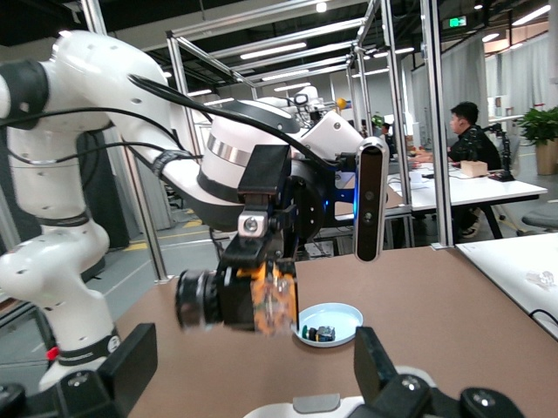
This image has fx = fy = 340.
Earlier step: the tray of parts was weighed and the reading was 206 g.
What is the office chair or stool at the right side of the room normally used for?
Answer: It is normally used for sitting on.
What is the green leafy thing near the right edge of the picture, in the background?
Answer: A potted plant
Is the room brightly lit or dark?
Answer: Brightly lit by ceiling lights
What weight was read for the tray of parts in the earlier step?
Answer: The tray of parts weighed 206 g.
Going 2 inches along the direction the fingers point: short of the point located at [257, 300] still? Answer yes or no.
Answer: yes
